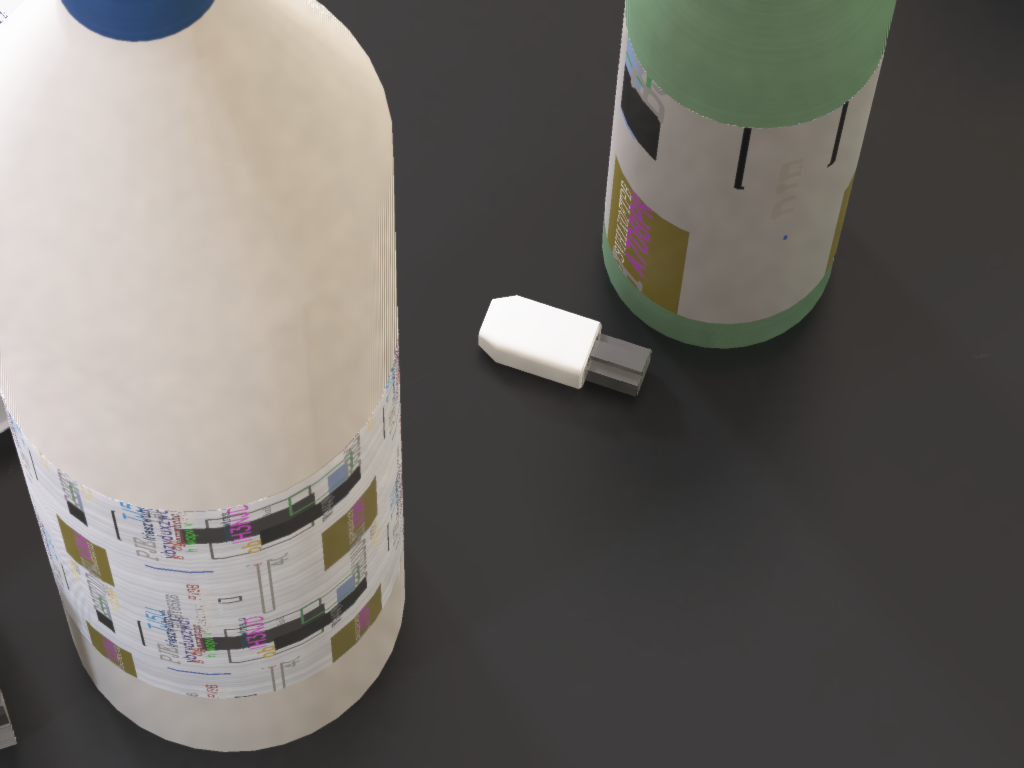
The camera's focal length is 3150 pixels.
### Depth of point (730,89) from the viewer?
73.4 centimeters.

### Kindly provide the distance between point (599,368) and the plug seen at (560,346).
1.2 centimeters.

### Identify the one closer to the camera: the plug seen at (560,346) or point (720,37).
Point (720,37).

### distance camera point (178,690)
76.5 centimeters.

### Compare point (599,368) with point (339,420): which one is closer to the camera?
Point (339,420).

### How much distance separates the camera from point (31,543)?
82.6 centimeters.

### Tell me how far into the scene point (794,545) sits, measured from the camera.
83.0 centimeters.

